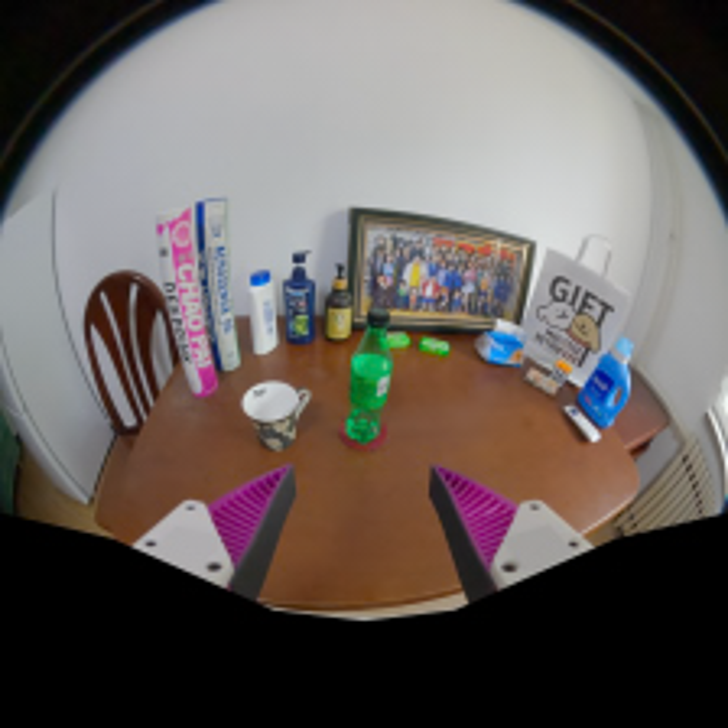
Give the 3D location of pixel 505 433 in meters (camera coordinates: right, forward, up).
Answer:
(0.305, 0.549, -0.153)

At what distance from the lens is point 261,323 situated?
0.654m

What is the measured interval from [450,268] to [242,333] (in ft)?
2.119

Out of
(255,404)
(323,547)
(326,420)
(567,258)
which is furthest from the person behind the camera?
(567,258)

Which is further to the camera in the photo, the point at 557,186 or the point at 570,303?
the point at 557,186

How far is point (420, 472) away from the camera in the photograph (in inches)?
18.27

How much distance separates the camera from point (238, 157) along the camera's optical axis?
56.9cm

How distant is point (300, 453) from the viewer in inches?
18.72

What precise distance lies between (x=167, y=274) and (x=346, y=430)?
0.429 metres

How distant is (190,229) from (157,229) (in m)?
0.063

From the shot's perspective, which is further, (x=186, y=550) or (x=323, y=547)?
(x=323, y=547)

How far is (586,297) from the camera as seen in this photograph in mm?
609

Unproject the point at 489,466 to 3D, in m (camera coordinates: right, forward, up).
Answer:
(0.236, 0.478, -0.196)

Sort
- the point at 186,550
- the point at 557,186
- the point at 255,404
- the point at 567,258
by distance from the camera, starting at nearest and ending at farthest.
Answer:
1. the point at 186,550
2. the point at 255,404
3. the point at 567,258
4. the point at 557,186

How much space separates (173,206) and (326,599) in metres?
0.993

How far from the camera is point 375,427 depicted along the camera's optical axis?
486mm

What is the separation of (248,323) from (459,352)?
25.32 inches

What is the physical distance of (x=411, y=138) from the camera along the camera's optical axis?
23.91 inches

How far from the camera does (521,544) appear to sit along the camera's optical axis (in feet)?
0.228

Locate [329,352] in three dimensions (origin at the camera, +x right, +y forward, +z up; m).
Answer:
(-0.090, 0.737, 0.027)

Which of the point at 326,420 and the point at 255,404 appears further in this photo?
the point at 326,420

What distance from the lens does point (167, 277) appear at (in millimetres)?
386

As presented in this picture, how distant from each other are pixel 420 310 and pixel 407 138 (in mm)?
533
